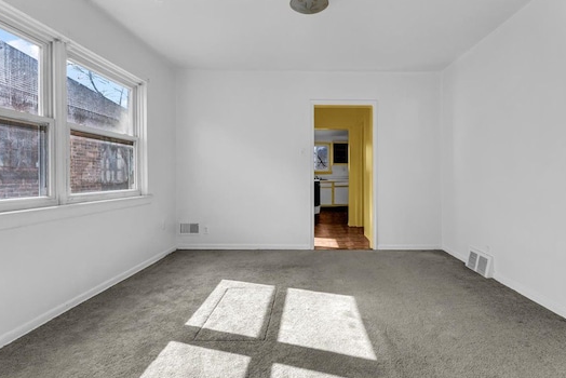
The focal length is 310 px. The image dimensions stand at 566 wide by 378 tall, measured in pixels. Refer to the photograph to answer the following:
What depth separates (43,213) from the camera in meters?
2.19

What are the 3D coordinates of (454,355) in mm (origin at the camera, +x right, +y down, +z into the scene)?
(977, 948, 1696)

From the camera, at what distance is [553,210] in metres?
2.27

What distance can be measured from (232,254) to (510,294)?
10.0ft

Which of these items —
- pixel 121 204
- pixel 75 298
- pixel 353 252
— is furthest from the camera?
pixel 353 252

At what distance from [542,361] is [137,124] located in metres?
4.08

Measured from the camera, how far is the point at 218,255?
406 centimetres

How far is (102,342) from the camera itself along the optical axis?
6.37ft

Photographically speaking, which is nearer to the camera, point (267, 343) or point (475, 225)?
point (267, 343)

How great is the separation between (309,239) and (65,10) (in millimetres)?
3516

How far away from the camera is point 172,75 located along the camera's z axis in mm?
4310

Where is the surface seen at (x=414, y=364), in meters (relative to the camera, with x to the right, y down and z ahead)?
(0.72, 0.95, 1.63)

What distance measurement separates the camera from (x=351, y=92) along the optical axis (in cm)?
433

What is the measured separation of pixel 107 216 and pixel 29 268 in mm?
861

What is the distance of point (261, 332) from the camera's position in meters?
2.03

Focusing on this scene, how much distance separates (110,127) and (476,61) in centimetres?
401

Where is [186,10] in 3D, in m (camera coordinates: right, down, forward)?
(-0.86, -1.60, 2.78)

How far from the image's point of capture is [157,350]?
1843 millimetres

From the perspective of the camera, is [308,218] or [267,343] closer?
[267,343]

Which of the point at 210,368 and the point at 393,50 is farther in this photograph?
the point at 393,50

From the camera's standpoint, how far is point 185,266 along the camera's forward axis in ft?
11.8

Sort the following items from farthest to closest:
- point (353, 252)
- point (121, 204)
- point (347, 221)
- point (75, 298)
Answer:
point (347, 221) → point (353, 252) → point (121, 204) → point (75, 298)

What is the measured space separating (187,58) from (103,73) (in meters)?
1.22
